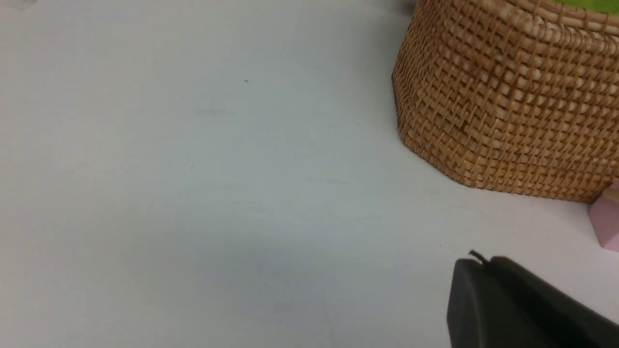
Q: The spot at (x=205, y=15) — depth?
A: 41.3 centimeters
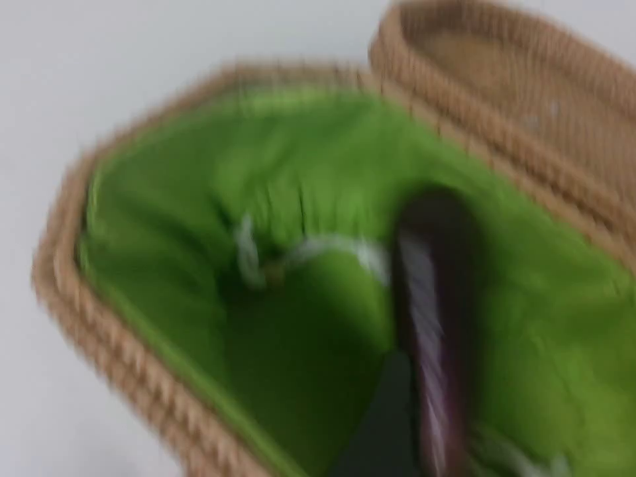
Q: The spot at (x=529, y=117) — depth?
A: 35.7 centimeters
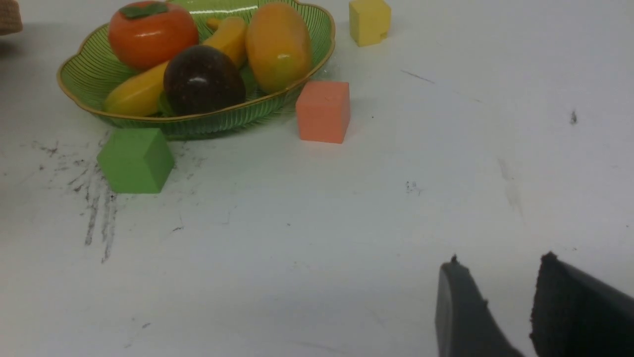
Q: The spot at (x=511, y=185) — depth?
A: 31.4 centimeters
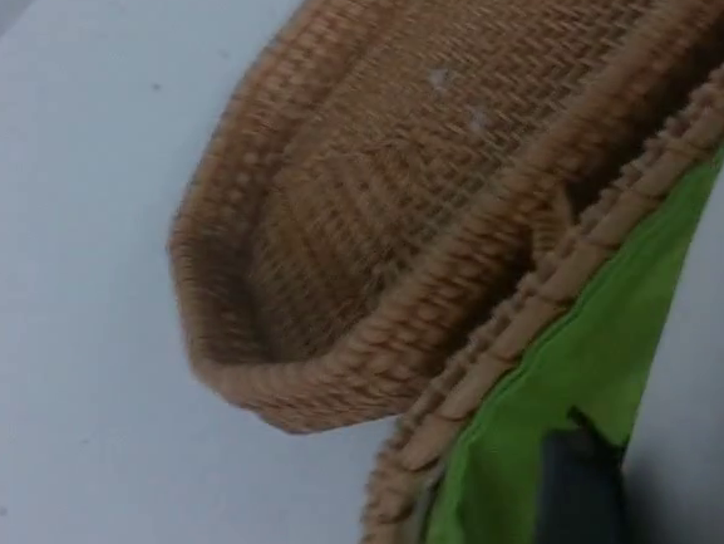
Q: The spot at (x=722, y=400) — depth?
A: 8.8 centimeters
